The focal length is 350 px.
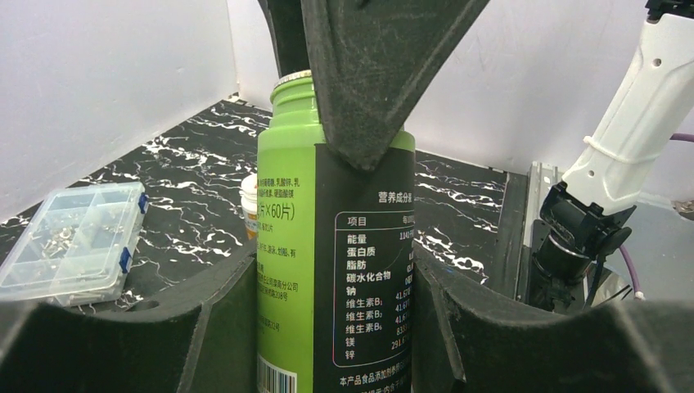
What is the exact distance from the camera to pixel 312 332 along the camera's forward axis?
94mm

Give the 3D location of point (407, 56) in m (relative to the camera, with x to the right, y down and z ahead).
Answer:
(0.015, -0.033, 0.081)

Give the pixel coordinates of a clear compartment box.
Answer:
[74,242]

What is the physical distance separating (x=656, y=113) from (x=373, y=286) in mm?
378

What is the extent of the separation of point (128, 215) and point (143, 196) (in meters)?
0.047

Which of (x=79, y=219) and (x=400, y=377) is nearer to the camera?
(x=400, y=377)

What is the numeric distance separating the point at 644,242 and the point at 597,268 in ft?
0.702

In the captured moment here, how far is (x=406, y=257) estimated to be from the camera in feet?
0.334

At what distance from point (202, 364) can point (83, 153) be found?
0.724 metres

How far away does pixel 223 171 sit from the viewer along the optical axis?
671mm

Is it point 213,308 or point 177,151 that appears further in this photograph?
point 177,151

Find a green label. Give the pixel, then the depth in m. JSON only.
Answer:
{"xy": [286, 246], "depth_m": 0.095}

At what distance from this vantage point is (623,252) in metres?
0.521

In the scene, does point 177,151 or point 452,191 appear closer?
point 452,191

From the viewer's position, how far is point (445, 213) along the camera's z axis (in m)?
0.603

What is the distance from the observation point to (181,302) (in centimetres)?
7.7

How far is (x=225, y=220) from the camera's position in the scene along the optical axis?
22.30 inches

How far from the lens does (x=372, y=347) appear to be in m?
0.095

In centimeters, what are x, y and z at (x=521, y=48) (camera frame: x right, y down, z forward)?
(32.0, -26.7, 61.9)
